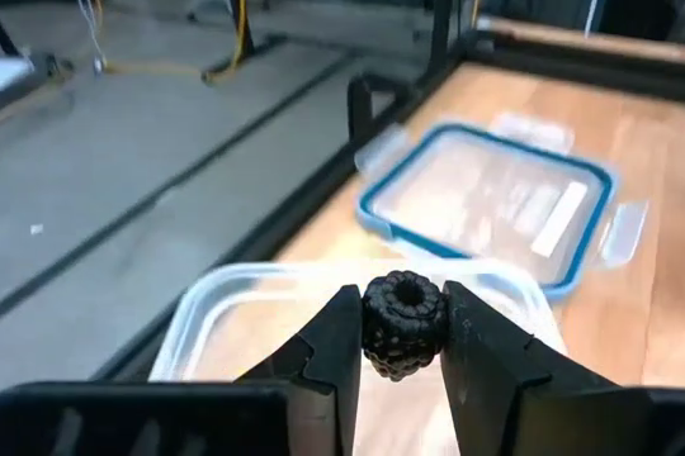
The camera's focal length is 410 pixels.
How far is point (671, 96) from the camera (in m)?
0.445
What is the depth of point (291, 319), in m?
0.261
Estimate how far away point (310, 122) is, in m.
2.157
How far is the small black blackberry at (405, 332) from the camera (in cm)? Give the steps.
True size ~ 2.5 cm
Edge pixels: (405, 271), (405, 376)
Size in the image = 376 - 271 = 105 px
Distance = focal length * true size / size in the image = 410 * 2.5 / 105 = 9.8 cm
